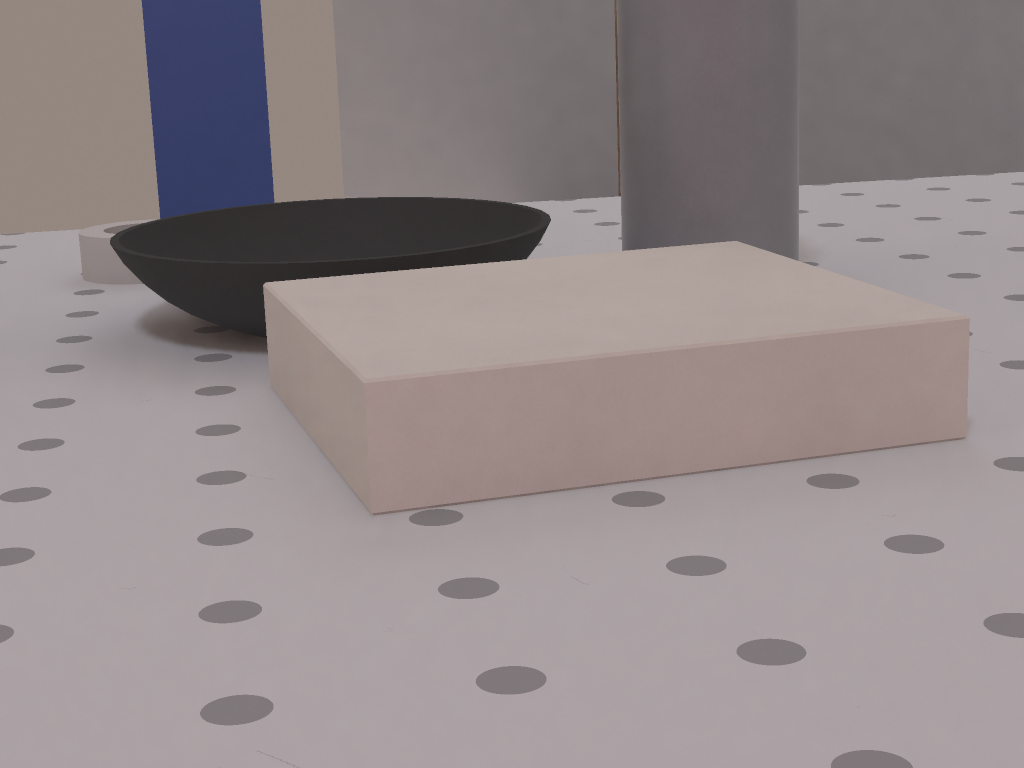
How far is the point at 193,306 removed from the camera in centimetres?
56.2

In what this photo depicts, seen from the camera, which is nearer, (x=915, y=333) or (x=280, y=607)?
(x=280, y=607)

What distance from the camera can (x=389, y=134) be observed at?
19.035 ft

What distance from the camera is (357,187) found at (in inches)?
236.49

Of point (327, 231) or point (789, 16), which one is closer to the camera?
point (789, 16)

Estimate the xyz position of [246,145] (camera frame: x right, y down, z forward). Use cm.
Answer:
(-57.5, -51.7, 372.5)

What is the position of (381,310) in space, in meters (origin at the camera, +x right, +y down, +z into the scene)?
(-0.035, -0.020, 0.457)

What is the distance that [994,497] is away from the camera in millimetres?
385

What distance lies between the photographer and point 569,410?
0.396m

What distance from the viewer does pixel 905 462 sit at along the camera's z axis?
413mm

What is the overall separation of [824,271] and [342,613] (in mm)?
214

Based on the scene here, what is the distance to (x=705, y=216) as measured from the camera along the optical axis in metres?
0.603

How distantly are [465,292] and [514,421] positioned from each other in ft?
0.304

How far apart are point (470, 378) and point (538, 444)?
0.023 m

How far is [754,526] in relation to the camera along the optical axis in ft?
1.217

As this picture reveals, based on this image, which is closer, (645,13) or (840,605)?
(840,605)

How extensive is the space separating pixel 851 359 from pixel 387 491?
0.386 feet
